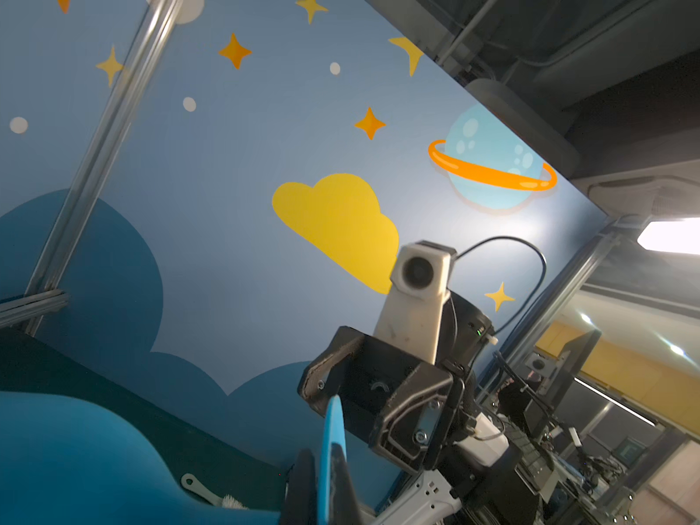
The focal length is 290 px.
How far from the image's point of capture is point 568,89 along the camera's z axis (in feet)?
8.28

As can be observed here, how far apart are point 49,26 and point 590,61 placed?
2.85 m

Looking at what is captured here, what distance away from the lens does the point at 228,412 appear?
698mm

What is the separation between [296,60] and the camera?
0.63m

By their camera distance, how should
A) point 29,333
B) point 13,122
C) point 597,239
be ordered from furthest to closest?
point 597,239 > point 29,333 > point 13,122

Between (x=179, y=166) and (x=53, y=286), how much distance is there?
14.95 inches

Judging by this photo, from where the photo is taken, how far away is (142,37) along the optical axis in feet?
1.79

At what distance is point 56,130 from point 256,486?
2.510 feet

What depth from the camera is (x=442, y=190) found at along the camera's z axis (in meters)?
0.72

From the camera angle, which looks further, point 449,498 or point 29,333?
point 29,333

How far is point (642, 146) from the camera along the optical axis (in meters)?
2.33

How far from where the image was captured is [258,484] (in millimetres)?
632

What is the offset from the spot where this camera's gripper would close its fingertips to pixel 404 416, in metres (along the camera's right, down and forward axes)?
(0.049, 0.042, 0.116)

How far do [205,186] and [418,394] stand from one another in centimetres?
60.5

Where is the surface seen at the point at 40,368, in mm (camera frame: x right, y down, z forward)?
(-624, 195, 508)

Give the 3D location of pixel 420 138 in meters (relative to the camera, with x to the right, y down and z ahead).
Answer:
(0.147, -0.247, 0.691)

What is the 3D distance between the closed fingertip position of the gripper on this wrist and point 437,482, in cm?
53.0

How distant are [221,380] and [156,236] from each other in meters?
0.35

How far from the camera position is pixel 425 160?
2.294ft

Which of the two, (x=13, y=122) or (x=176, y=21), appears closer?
(x=13, y=122)

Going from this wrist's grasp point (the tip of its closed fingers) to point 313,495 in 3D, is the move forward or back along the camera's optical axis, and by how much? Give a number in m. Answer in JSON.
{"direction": "back", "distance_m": 0.020}

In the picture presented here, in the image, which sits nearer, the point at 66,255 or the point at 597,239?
the point at 66,255

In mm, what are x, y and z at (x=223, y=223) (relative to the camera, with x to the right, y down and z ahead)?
(-287, -78, 639)

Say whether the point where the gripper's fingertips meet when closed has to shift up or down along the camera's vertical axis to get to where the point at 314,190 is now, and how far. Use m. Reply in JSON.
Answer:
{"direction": "up", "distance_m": 0.203}

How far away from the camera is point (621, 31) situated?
2.03 meters

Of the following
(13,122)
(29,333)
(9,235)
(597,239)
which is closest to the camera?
(13,122)

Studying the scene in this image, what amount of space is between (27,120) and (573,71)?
2993 millimetres
